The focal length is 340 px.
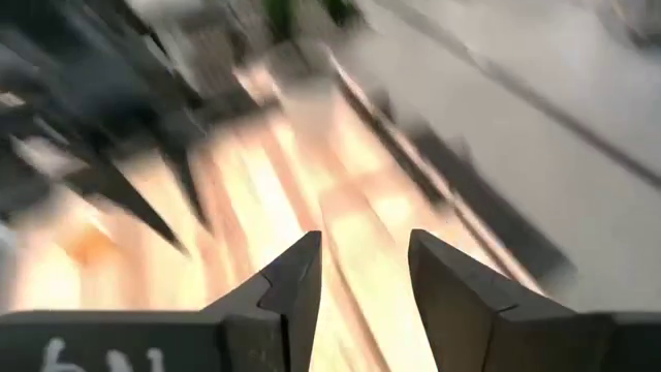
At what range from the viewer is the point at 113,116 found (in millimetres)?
230

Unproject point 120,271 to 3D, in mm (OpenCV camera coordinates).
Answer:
(-370, 144, 574)

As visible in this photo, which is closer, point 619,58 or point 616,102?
point 616,102

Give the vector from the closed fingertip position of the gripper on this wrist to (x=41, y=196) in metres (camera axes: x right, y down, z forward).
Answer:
(-0.196, -0.013, 0.100)

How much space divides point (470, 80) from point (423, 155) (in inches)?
72.23

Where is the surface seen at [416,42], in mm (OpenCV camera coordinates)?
(641, -1134, 2621)

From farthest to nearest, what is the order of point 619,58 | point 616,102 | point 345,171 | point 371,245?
point 619,58, point 616,102, point 345,171, point 371,245

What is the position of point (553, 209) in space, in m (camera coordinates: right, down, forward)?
(1.004, 0.100, 1.532)

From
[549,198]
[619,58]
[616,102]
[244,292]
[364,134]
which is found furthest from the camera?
[619,58]

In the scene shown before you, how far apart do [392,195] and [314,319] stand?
1.776 feet

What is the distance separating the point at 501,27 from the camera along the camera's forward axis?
2633 mm

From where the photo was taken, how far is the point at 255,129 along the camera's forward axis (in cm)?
78.1

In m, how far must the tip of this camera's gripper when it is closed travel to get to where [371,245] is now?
0.46

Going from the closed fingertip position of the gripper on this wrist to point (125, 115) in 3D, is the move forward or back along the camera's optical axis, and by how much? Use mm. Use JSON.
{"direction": "forward", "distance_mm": 123}

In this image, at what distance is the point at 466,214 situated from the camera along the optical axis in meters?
0.53

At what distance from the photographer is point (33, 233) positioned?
64.7cm

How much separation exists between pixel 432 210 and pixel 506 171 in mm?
1325

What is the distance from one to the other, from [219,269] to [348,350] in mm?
249

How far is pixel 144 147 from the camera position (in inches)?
9.67

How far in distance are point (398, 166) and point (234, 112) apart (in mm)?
429

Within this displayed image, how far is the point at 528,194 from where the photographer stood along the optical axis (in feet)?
5.24

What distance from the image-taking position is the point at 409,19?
2877 millimetres

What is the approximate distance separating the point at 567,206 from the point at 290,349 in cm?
182.6

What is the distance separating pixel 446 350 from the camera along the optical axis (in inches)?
3.06

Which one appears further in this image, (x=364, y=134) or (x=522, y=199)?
(x=522, y=199)

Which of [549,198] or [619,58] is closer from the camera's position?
[549,198]

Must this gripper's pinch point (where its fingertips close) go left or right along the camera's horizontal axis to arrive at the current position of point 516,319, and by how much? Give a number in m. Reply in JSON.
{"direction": "right", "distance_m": 0.019}
